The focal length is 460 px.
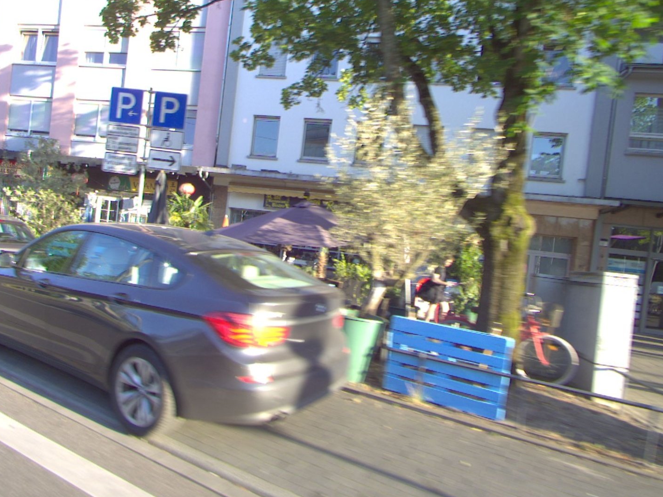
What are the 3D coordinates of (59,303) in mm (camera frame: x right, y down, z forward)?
(-2379, 459, 3823)

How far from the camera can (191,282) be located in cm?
338

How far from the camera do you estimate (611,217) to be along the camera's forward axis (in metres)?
15.7

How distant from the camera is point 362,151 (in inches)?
202

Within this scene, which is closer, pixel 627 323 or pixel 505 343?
pixel 505 343

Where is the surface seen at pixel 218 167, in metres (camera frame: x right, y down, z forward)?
(-4.30, -2.96, 17.12)

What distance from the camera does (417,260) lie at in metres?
5.34

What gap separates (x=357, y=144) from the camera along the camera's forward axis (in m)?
5.00

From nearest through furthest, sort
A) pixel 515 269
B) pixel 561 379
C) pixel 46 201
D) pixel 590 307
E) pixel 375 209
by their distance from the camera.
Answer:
pixel 375 209, pixel 515 269, pixel 590 307, pixel 561 379, pixel 46 201

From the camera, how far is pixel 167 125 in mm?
7621

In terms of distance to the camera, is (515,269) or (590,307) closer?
(515,269)

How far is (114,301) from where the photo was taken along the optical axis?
350 cm

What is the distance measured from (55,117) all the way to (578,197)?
65.2ft

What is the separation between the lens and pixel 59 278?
3.97m

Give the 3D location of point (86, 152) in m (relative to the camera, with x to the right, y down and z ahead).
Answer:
(-10.04, -3.79, 18.06)

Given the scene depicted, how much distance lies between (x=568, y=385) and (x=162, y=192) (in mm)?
8021

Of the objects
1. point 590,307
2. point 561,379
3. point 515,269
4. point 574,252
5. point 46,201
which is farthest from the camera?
point 574,252

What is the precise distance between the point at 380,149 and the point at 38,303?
3706 mm

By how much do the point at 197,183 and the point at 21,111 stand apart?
28.7 feet

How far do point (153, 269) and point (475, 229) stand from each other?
4008 millimetres

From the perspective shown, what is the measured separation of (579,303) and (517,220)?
1863 millimetres

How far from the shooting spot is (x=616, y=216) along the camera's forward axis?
51.6 ft

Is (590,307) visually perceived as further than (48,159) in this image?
No
